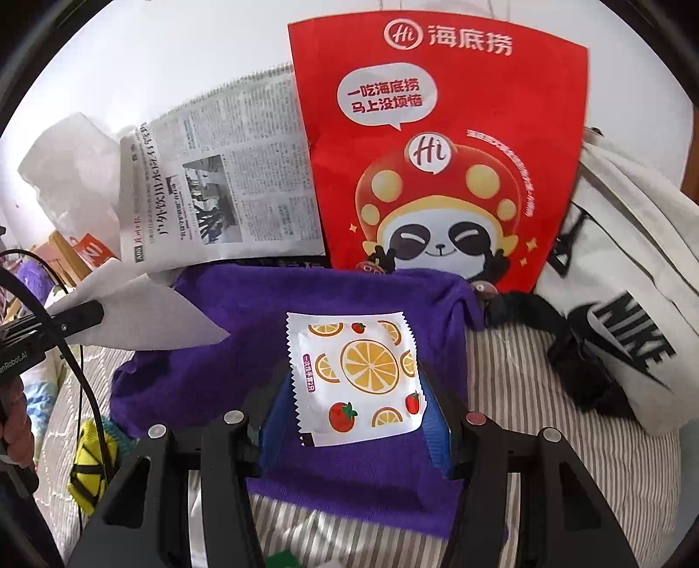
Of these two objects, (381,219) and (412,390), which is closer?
(412,390)

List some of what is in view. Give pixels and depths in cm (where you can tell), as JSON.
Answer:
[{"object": "yellow pouch", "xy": [89, 463]}, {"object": "red panda paper bag", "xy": [437, 153], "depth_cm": 17.8}, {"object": "grey Nike bag", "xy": [624, 279]}, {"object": "tissue", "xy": [144, 314]}, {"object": "purple towel", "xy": [244, 345], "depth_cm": 25.5}]

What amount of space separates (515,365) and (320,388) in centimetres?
19.8

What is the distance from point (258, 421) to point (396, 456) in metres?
0.141

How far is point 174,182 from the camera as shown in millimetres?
238

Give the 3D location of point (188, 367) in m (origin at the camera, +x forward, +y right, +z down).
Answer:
(0.241, -0.180, 0.076)

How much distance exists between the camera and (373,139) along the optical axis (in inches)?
7.23

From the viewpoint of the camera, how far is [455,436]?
69mm

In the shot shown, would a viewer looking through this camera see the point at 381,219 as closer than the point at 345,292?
Yes

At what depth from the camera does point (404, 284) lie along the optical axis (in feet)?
0.828

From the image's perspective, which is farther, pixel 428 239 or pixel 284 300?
pixel 284 300

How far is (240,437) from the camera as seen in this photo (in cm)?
6.8

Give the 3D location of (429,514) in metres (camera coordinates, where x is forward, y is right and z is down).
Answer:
(0.117, 0.044, 0.130)

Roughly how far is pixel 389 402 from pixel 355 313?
0.519ft

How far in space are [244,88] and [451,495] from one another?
0.340 meters

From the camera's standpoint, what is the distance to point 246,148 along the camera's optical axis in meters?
0.206

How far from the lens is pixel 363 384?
0.115m

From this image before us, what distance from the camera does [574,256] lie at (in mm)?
179
